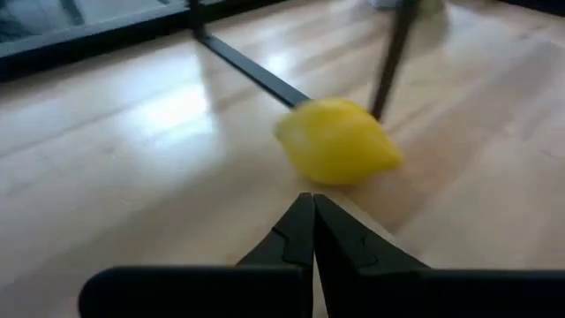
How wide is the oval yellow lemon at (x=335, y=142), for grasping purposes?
1.8 in
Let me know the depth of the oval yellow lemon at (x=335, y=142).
Roughly 5.1 in.
